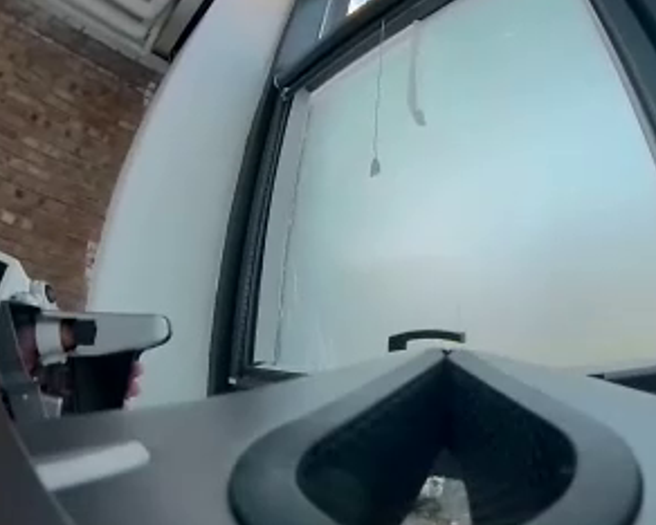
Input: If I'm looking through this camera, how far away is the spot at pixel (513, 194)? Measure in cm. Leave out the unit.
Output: 40.1
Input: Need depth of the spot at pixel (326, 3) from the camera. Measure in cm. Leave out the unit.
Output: 109.7
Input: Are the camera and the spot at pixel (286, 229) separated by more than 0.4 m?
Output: yes
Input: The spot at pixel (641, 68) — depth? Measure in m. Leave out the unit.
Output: 0.205
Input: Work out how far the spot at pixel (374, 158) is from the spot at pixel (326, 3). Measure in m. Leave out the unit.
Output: 0.902
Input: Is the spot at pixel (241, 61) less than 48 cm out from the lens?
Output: no
